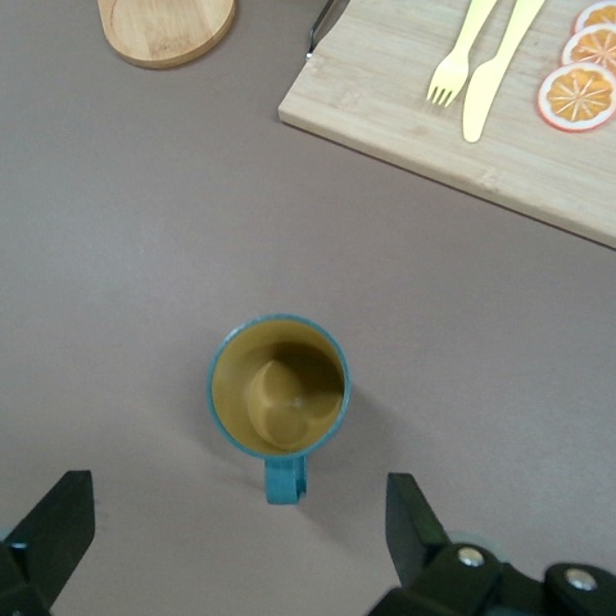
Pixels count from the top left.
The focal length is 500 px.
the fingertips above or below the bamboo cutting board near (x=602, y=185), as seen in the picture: Below.
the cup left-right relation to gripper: Right.
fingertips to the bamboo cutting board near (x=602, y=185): Right 10 inches, up 5 inches, forward 9 inches.
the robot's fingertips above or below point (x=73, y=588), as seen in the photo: Above.
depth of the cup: 15 inches.
